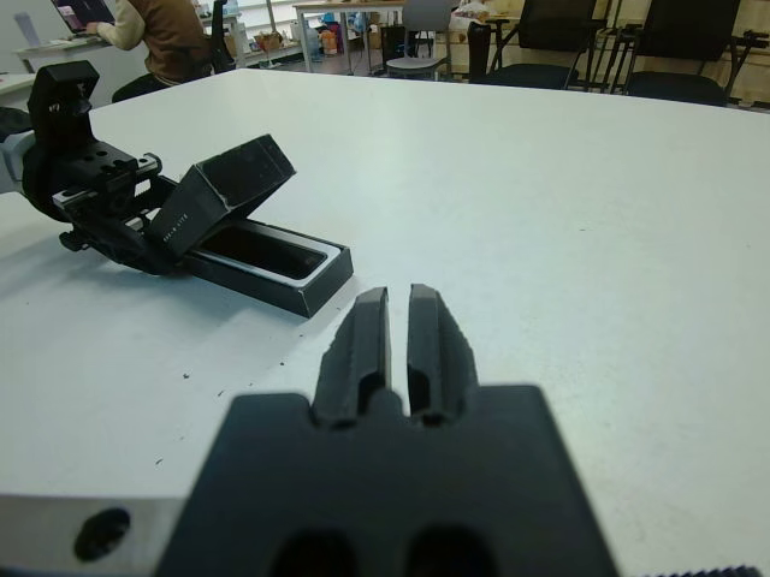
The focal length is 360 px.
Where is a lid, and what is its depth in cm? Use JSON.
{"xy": [223, 186], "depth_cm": 18.2}
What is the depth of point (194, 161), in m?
0.389
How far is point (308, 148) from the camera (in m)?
0.400
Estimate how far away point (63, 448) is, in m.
0.149
